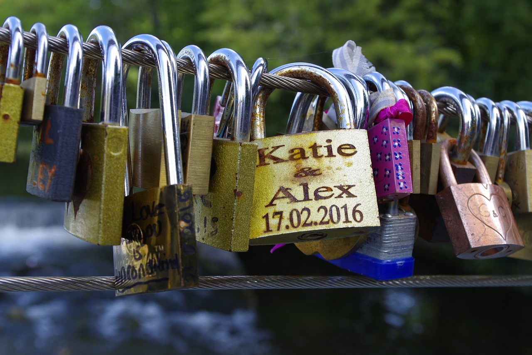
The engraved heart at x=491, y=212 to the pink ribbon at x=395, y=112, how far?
~6.8 centimeters
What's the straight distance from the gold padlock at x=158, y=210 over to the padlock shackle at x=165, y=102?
~4.1 centimeters
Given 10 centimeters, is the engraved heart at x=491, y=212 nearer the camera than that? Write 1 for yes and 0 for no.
0
